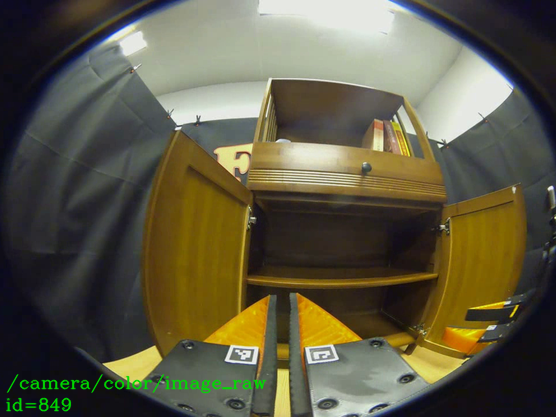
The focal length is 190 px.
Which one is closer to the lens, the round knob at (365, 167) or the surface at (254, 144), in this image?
Looks like the round knob at (365, 167).
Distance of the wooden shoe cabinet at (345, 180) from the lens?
Somewhere near 16.4 inches.
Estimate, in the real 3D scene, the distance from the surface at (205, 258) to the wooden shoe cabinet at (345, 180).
About 14.0 inches, straight-line.
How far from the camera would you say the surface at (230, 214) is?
12.7 inches.
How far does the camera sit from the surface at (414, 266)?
Looks like 18.9 inches.
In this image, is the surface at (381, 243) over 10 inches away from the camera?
yes
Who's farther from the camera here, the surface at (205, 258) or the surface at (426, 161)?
It's the surface at (426, 161).
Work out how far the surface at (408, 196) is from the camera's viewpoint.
It's 15.4 inches away.
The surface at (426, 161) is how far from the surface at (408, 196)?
Roughly 6.8 inches.
